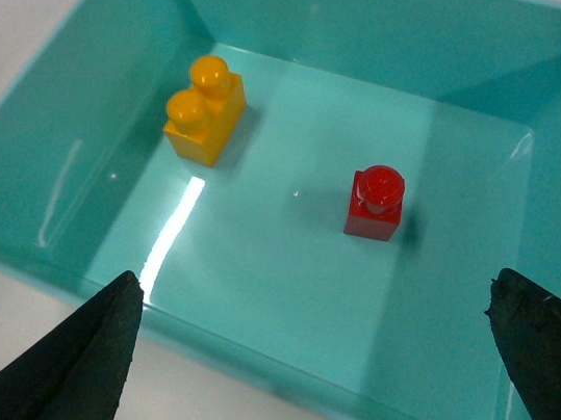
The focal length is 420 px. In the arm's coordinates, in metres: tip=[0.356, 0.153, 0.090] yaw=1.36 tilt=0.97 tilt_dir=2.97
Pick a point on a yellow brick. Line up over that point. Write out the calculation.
Yellow brick: pixel (204, 110)
Spot straight below the gripper: (308, 336)
Error right in the picture ≈ -0.063 m
Error up in the picture ≈ 0.131 m
Picture right, in the arm's axes = (cos(yaw), sin(yaw)) = (cos(1.36), sin(1.36)) = (0.209, 0.978)
Picture up, in the arm's axes = (-sin(yaw), cos(yaw)) = (-0.978, 0.209)
Move = error right × picture right + error up × picture up = -0.063 × (0.209, 0.978) + 0.131 × (-0.978, 0.209) = (-0.141, -0.034) m
Goal = tip + move = (0.356, 0.153) + (-0.141, -0.034) = (0.215, 0.119) m
Length of the move = √((-0.141)² + (-0.034)²) = 0.145 m
Lined up before the move (within 0.02 m)? 0.145 ≥ 0.02, so no
